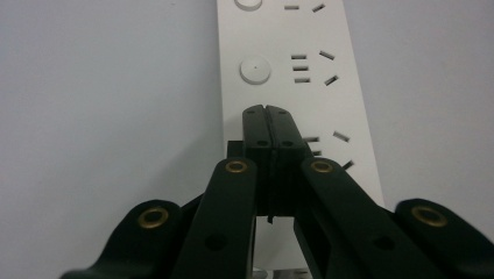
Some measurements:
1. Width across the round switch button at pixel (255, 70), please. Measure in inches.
0.6 in
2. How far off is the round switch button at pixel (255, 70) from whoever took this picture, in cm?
12.0 cm
